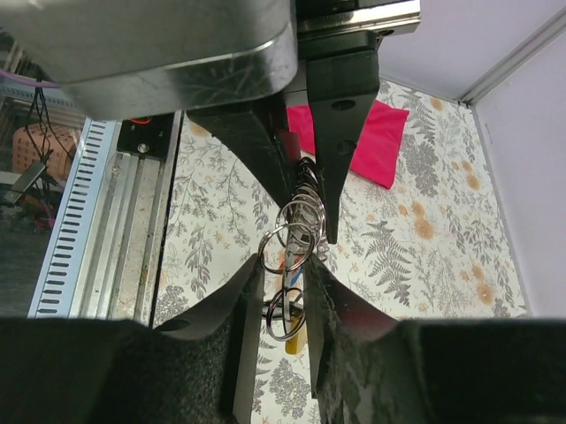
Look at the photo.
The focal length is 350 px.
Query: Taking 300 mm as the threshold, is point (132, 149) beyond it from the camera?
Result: yes
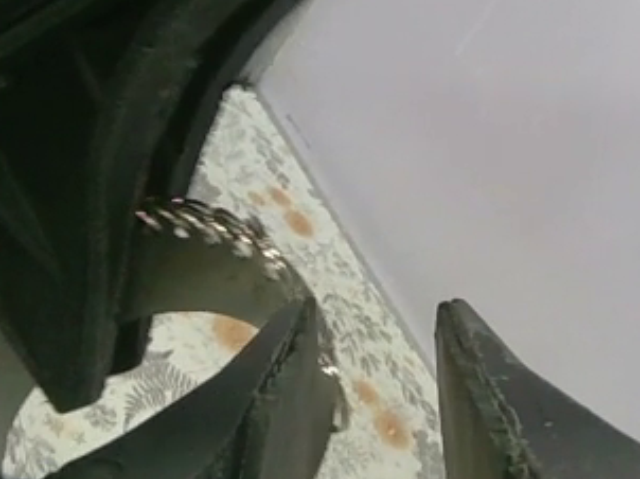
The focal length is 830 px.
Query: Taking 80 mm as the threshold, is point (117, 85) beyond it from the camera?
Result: yes
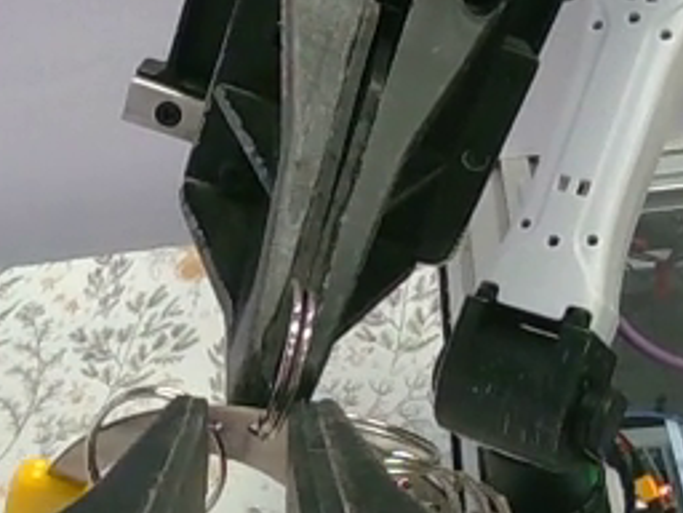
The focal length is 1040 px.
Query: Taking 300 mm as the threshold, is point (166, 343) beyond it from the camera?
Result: yes
